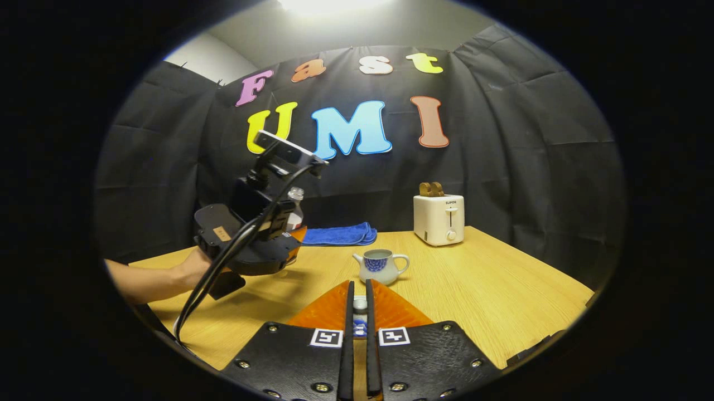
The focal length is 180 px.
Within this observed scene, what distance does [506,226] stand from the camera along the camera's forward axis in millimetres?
563

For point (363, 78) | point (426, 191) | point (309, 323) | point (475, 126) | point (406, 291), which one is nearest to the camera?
point (309, 323)

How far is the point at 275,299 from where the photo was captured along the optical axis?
10.32 inches

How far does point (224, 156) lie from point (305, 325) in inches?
41.13

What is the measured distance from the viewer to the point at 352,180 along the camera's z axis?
0.725 m

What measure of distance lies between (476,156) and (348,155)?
57.9 cm

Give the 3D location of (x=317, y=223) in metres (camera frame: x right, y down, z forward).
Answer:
(-0.181, 0.093, 0.762)

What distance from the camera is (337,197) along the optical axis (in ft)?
2.423

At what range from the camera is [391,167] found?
27.87 inches

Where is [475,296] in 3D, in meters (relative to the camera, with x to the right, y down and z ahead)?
(0.192, 0.172, 0.211)

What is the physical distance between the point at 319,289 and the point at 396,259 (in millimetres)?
216

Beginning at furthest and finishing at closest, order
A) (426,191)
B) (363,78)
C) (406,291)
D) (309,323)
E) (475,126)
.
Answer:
(363,78)
(475,126)
(426,191)
(406,291)
(309,323)

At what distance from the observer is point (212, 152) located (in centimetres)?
71.4

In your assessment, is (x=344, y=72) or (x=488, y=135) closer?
(x=488, y=135)

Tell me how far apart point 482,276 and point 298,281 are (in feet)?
1.267

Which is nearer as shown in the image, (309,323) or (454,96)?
(309,323)

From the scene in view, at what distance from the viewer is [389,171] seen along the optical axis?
709 millimetres

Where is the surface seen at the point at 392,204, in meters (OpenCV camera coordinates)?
(0.135, -0.003, 0.716)

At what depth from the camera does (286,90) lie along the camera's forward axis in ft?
2.489

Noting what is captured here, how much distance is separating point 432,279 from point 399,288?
7.3 cm

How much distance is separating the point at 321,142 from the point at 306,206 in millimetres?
330

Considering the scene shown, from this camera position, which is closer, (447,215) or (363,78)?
(447,215)

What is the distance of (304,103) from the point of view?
29.31 inches
